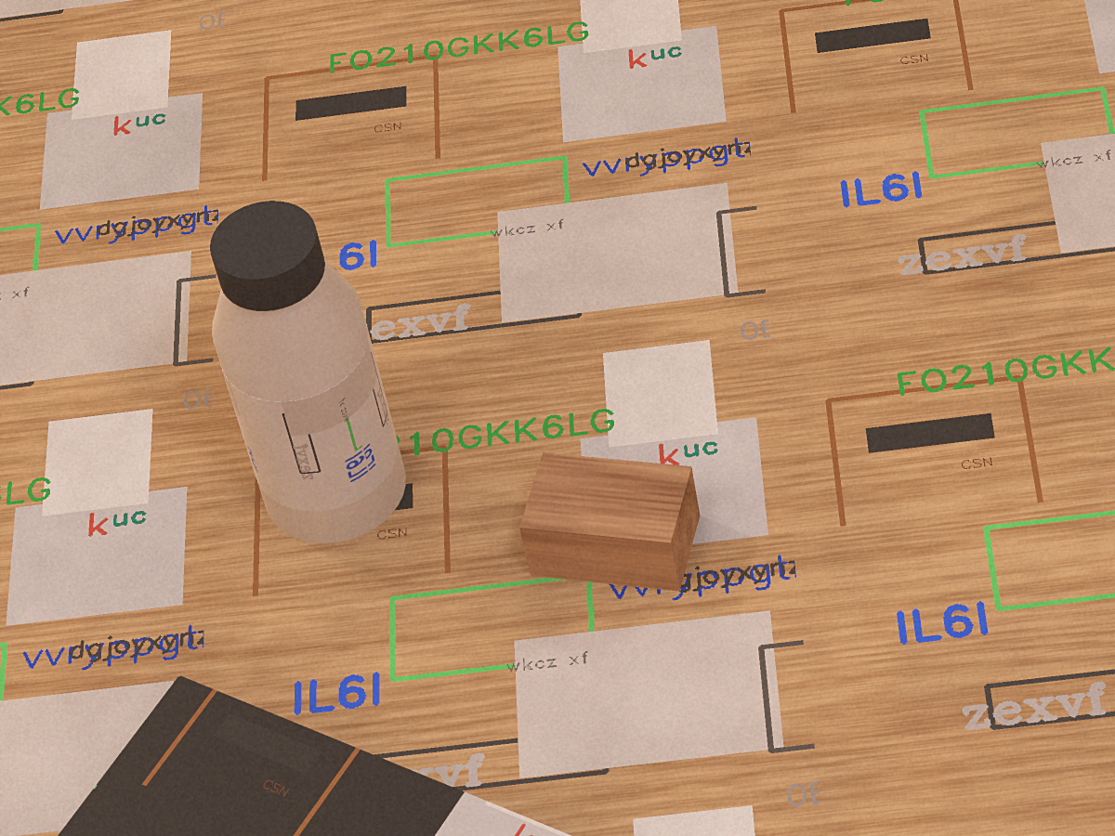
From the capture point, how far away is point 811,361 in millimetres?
1070

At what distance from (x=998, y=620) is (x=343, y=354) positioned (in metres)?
0.198

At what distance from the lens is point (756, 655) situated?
3.282 ft

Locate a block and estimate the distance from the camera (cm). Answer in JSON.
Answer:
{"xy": [610, 521], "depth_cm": 101.1}

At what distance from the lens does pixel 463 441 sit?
1068 mm

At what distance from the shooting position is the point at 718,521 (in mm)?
1034

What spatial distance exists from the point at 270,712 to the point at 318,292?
11.8 centimetres

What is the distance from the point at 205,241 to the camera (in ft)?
3.741

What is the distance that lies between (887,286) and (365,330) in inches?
6.81

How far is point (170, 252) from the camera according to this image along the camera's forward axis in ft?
3.737

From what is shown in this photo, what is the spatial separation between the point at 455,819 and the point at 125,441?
0.199m

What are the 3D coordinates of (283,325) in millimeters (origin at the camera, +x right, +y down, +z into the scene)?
(-76, -26, 987)

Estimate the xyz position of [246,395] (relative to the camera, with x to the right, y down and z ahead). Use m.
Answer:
(-0.088, -0.006, 1.006)

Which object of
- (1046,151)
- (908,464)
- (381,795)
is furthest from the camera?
(1046,151)

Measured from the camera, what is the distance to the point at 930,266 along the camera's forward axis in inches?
42.87

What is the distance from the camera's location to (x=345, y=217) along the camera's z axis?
44.81 inches

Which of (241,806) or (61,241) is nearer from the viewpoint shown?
(241,806)
